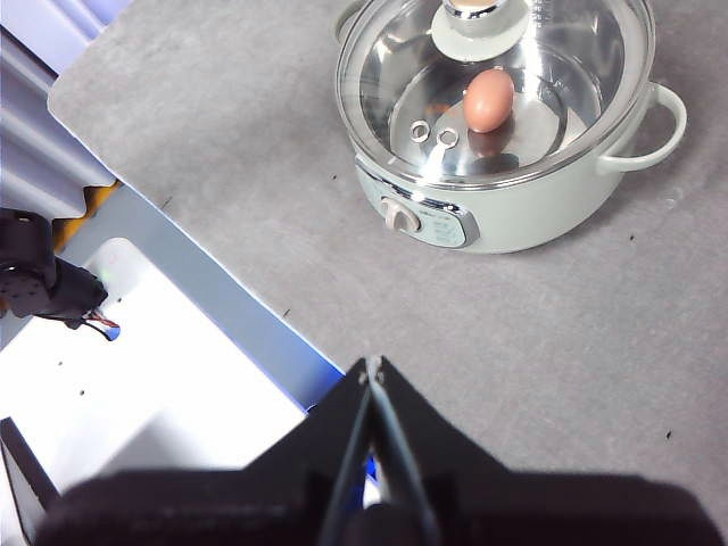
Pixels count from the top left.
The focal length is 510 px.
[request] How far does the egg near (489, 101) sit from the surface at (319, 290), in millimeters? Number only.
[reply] 239
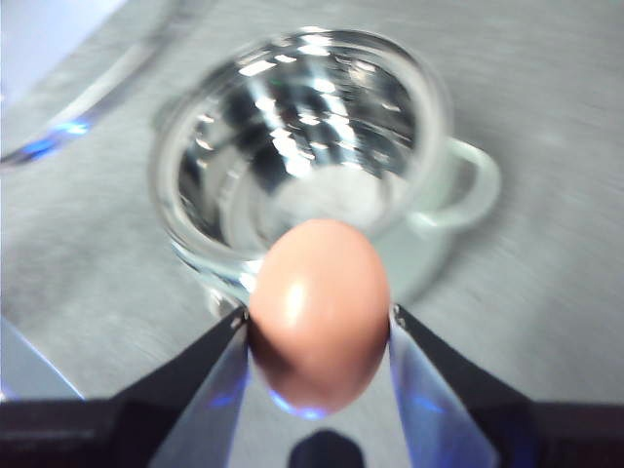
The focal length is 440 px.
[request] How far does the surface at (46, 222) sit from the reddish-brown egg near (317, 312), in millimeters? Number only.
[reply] 569
